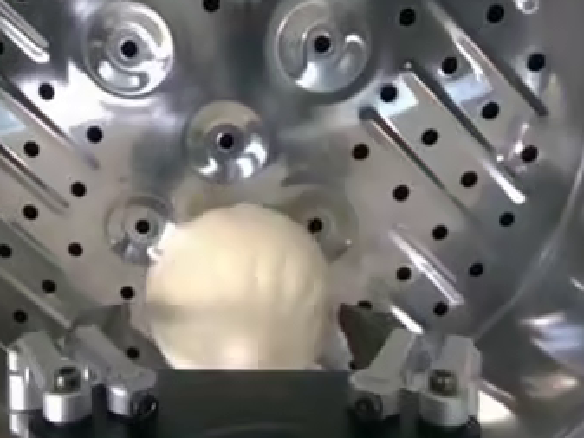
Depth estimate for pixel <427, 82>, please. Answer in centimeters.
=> 22.2 centimeters
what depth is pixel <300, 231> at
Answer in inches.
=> 9.8 inches
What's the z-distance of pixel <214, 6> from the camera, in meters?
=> 0.205 meters
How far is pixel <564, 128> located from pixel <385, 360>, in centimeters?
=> 12.4 centimeters
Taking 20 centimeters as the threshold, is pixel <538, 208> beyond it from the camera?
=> yes
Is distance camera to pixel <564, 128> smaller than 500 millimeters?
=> yes
